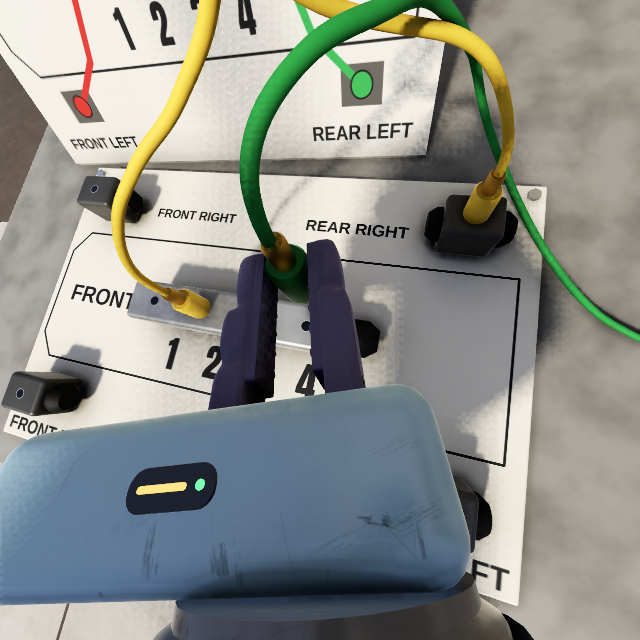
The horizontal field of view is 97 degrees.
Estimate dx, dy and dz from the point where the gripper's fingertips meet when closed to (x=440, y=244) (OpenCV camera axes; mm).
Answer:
(97, -33, 100)

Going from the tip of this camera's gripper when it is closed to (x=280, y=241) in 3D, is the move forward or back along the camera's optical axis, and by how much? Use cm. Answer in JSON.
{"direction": "back", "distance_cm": 2.4}

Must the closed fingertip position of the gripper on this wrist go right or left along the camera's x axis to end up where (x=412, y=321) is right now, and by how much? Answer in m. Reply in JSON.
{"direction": "right", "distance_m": 0.078}

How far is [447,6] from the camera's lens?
0.093 m

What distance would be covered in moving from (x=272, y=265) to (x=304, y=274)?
12mm

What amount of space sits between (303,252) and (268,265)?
1.4 cm

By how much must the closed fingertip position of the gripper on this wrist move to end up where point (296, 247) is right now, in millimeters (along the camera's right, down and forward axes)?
(-5, -2, -10)

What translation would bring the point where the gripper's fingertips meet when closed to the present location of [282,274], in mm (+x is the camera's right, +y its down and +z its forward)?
(-10, 9, -11)

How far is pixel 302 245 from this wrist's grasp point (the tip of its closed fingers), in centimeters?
14.8

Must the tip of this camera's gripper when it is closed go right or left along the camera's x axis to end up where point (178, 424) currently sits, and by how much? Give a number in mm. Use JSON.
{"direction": "left", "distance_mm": 27}

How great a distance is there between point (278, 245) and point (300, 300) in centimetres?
3.5

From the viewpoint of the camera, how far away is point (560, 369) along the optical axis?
0.215 metres

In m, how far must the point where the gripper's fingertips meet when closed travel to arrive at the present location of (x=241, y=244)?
0.176

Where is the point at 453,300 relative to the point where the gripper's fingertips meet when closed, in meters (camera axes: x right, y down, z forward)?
(0.110, 0.010, 0.106)

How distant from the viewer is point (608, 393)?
0.675 feet

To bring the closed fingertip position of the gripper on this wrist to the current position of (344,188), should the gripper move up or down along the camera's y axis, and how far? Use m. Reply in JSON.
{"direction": "up", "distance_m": 0.096}

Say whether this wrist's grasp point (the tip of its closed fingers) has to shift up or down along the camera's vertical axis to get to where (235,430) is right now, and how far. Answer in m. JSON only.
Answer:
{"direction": "down", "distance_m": 0.049}

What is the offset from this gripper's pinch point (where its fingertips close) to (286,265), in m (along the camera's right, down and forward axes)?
(-0.008, 0.006, -0.016)

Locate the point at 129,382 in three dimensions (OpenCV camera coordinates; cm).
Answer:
(-17.8, 5.9, 26.3)

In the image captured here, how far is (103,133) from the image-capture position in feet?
1.043
